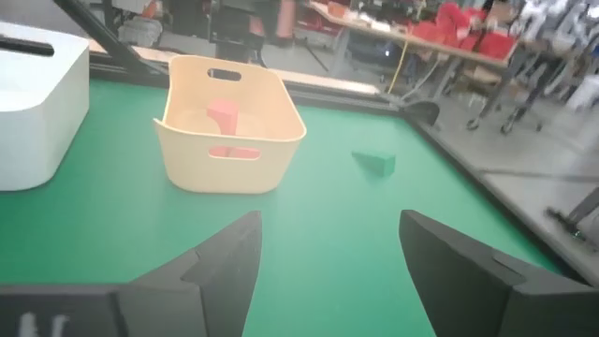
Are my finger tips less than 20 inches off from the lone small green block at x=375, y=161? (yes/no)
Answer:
Yes.
